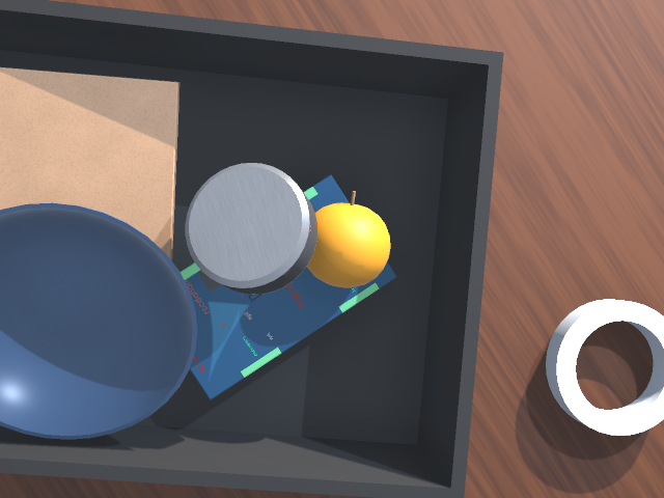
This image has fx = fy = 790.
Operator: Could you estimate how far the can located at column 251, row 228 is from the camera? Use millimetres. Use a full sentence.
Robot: Along the camera's viewing axis, the can located at column 251, row 228 is 515 mm out.
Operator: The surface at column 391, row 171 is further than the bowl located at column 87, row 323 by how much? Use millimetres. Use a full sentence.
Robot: The distance from the camera to the surface at column 391, row 171 minus the distance to the bowl located at column 87, row 323 comes out to 87 mm.
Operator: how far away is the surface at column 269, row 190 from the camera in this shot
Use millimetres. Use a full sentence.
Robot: Measured from the camera, the surface at column 269, row 190 is 518 mm away.
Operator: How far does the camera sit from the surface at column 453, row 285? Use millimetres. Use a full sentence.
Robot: The range from the camera to the surface at column 453, row 285 is 564 mm.
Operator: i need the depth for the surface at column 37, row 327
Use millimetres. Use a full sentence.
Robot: From the lens, the surface at column 37, row 327 is about 547 mm away.
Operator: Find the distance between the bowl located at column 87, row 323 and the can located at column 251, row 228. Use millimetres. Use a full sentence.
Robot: The real-world distance between the bowl located at column 87, row 323 and the can located at column 251, row 228 is approximately 139 mm.
